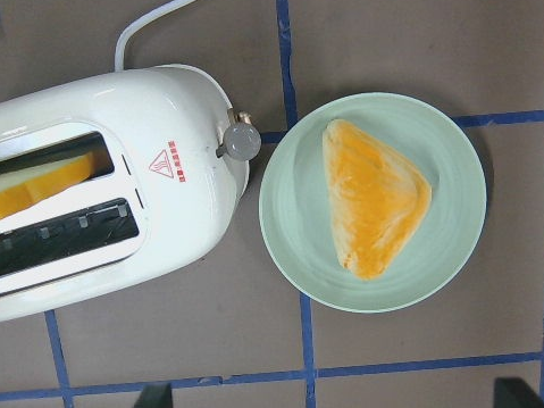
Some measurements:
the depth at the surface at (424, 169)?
Roughly 464 mm from the viewpoint.
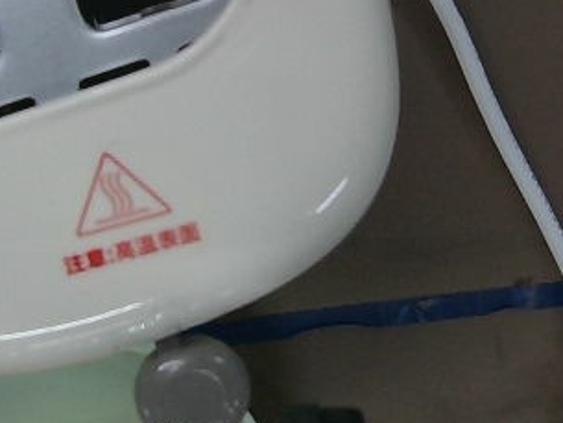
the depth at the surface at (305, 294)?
Roughly 322 mm from the viewpoint.
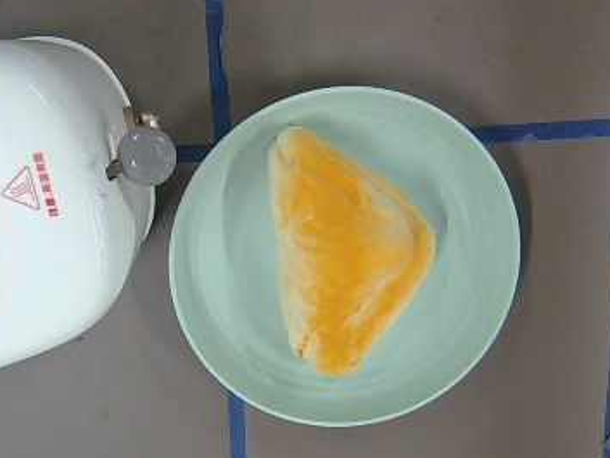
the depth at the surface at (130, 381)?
Roughly 482 mm from the viewpoint.
